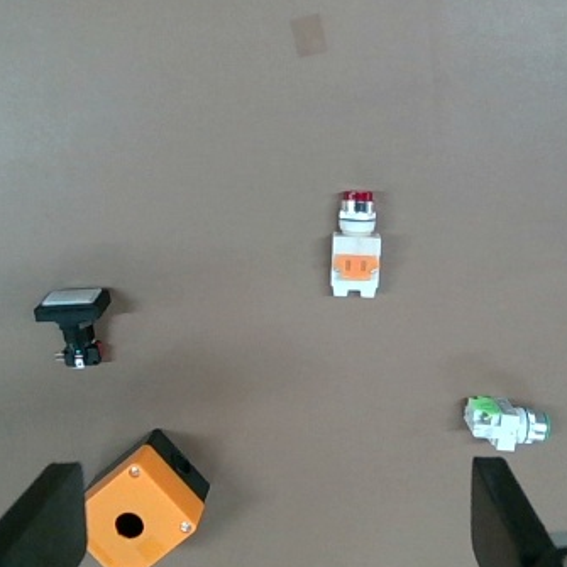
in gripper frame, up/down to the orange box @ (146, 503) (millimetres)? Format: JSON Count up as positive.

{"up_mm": -176}

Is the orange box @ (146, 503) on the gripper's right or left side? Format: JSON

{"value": "left"}

